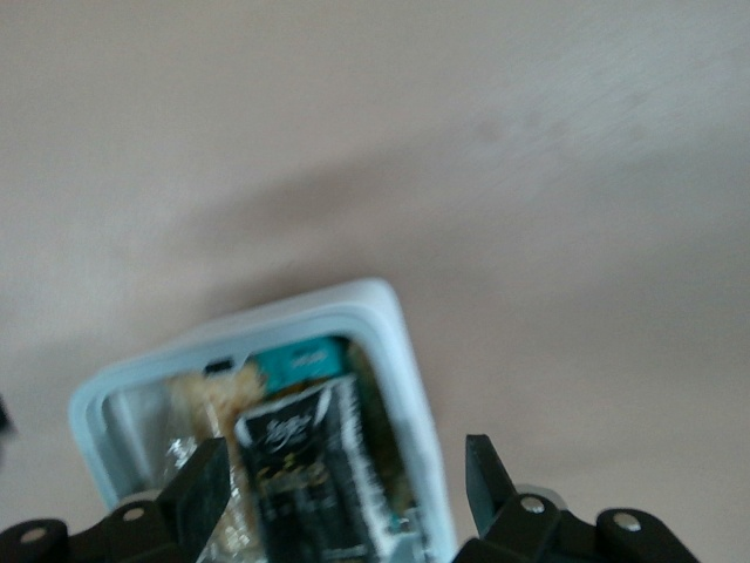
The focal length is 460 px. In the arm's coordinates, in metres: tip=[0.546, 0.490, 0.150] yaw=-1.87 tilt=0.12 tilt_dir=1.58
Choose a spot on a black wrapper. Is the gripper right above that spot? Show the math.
Black wrapper: pixel (298, 458)
Spot straight below the gripper: (359, 414)
Error right in the picture ≈ -0.024 m
Error up in the picture ≈ -0.016 m
Picture right, in the arm's axes = (cos(yaw), sin(yaw)) = (cos(-1.87), sin(-1.87)) = (-0.295, -0.956)
Picture up, in the arm's axes = (-sin(yaw), cos(yaw)) = (0.956, -0.295)
Move = error right · picture right + error up · picture up = -0.024 · (-0.295, -0.956) + (-0.016) · (0.956, -0.295) = (-0.008, 0.028) m
Target = tip + move = (0.546, 0.490) + (-0.008, 0.028) = (0.538, 0.518) m
Distance to move = √((-0.008)² + 0.028²) = 0.029 m
Lined up (within 0.02 m)? 0.029 ≥ 0.02, so no
